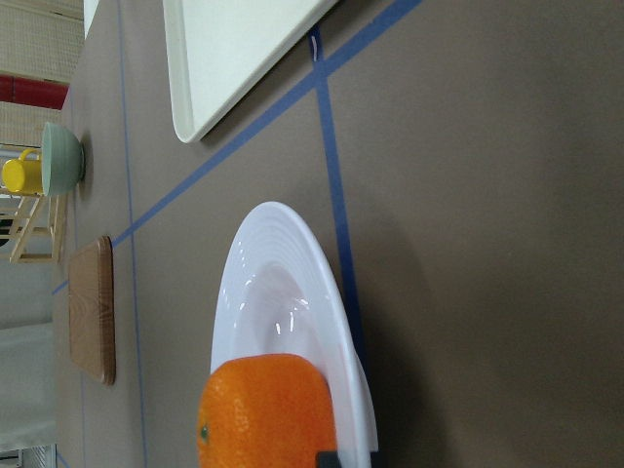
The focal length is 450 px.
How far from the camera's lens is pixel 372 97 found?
0.710 feet

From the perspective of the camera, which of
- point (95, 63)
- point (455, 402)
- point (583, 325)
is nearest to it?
point (583, 325)

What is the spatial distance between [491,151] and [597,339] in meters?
0.072

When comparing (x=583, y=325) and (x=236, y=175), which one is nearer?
(x=583, y=325)

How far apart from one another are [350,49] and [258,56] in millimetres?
91

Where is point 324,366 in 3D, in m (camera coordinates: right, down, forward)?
(0.005, 0.061, 0.205)

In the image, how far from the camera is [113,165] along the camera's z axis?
2.108ft

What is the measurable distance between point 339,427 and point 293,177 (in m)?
0.155

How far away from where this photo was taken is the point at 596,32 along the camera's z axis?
138 mm

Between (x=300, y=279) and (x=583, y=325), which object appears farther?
(x=300, y=279)

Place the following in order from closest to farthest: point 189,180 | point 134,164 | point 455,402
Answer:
point 455,402, point 189,180, point 134,164

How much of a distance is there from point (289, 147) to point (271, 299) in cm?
9.2

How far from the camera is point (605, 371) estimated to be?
136 millimetres

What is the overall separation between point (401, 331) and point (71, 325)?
0.827 metres

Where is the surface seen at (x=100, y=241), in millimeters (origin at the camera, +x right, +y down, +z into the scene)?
(-311, 13, 660)

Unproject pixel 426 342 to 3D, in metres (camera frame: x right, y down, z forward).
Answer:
(0.048, 0.046, 0.189)

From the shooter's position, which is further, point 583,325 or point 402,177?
point 402,177

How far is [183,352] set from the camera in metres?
0.423

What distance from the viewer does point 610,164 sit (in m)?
0.134

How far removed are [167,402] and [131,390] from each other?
5.51 inches

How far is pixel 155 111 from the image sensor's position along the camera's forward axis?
484 mm

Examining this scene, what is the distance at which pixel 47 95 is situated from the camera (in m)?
1.115

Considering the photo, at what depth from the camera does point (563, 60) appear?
14.6 centimetres
